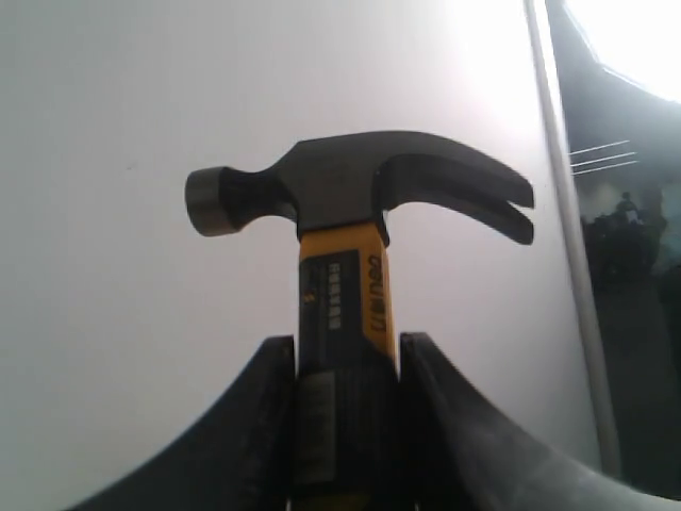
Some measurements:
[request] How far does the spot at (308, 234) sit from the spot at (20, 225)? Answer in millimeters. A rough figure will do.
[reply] 419
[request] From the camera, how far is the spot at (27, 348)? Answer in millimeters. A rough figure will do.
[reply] 450
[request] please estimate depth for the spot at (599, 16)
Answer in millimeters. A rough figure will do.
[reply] 1100
